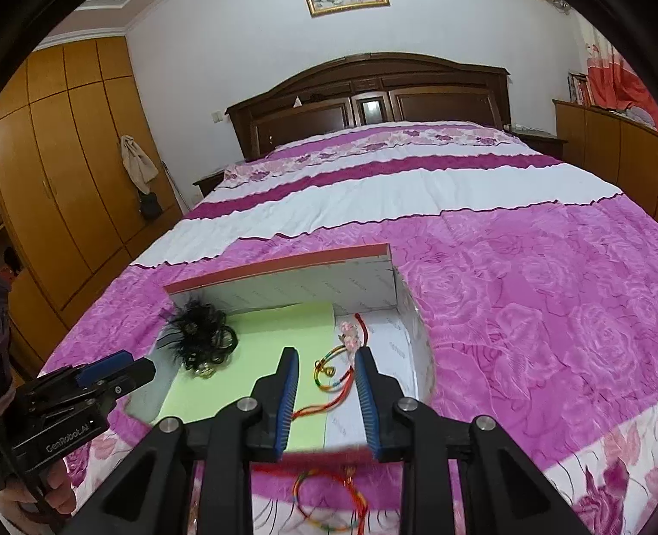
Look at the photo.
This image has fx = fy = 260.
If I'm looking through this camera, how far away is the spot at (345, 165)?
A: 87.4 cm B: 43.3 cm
A
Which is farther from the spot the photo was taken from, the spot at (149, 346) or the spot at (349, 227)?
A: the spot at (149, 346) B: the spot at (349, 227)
B
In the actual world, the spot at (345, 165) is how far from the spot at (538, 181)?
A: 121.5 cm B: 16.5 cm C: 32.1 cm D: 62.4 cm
D
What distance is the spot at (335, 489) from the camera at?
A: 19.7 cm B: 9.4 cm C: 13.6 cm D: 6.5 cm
C
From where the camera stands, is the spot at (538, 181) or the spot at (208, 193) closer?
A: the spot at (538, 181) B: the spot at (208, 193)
A
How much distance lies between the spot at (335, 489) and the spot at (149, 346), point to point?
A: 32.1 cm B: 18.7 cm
A
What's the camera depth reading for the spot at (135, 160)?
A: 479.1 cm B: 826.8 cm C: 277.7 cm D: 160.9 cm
D
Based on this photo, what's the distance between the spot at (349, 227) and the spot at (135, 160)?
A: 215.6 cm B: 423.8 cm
A
